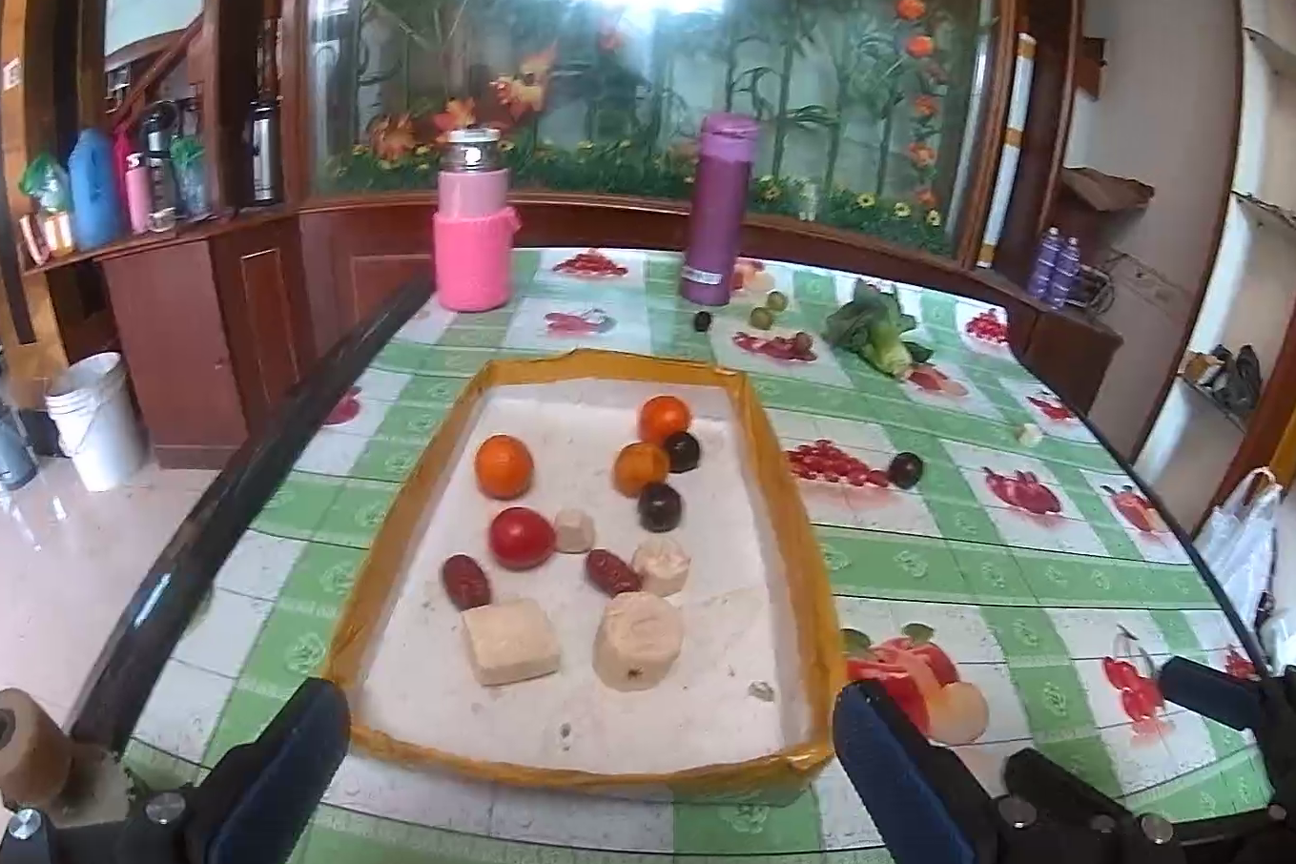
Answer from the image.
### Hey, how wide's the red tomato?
About 3.3 centimeters

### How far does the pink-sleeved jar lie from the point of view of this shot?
About 51.4 centimeters

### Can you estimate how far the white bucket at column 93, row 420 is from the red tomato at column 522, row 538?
About 176.9 centimeters

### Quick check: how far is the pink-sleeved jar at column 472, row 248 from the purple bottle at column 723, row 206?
About 27.0 centimeters

